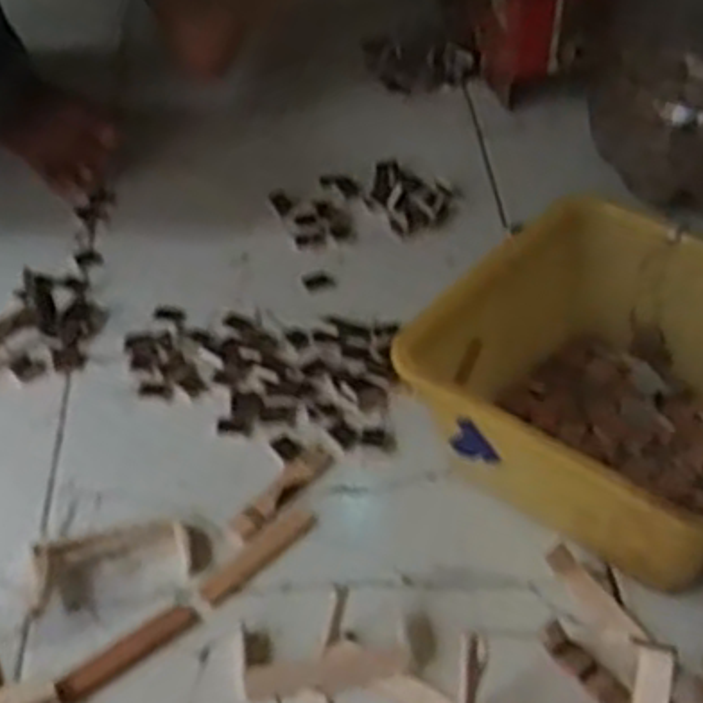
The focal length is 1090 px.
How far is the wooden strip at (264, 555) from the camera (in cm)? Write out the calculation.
Edge pixels: (203, 599), (309, 510)
Actual size: about 9.9 cm
Size in pixels = sqrt((309 - 203)^2 + (599 - 510)^2) = 138 px
Distance = focal length * actual size / size in pixels = 1090 * 9.9 / 138 = 78.2 cm
